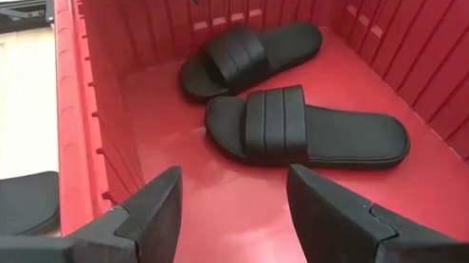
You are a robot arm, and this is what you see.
remaining end effector advance to the black slide @ x=272, y=131? 24.7 cm
So is the black slide @ x=272, y=131 left of the fingers, or right of them? right
